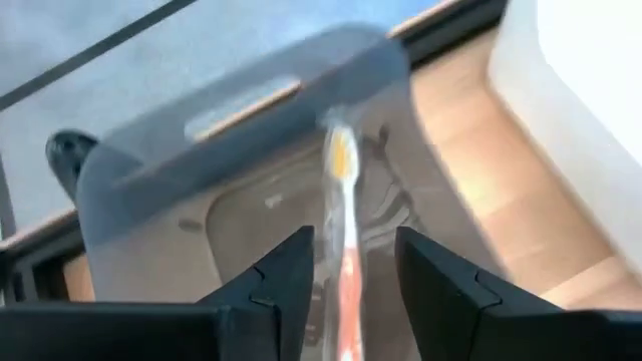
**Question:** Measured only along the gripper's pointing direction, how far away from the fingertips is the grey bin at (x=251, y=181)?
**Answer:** 3.7 in

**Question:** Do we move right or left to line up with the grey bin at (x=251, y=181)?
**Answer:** left

